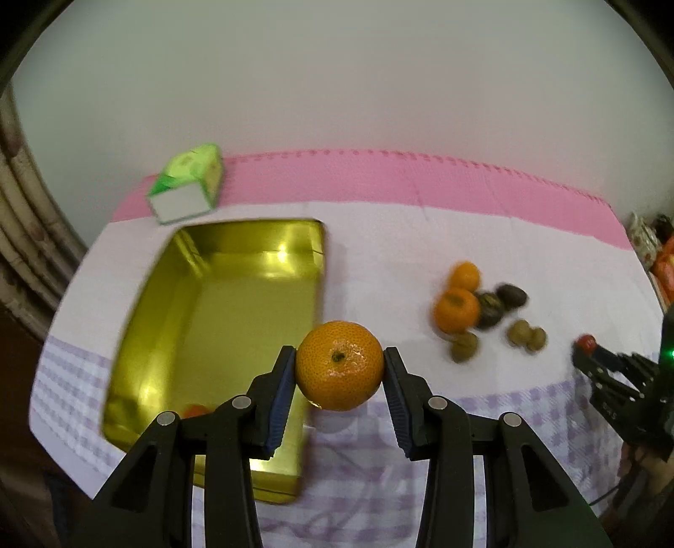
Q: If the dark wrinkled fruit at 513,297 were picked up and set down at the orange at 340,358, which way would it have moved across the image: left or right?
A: left
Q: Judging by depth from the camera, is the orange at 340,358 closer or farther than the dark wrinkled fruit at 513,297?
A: closer
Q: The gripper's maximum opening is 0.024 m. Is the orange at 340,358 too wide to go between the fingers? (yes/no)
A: yes
